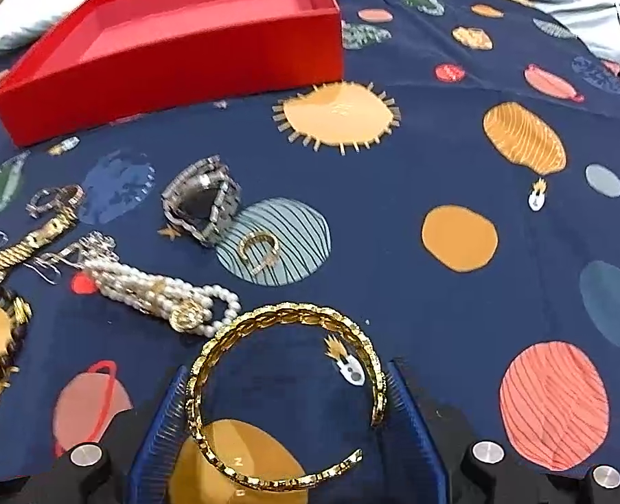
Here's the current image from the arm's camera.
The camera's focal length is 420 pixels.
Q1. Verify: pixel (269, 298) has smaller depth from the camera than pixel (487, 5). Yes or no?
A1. Yes

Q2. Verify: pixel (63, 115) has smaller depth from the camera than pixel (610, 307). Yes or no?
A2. No

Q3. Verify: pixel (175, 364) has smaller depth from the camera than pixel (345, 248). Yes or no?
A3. Yes

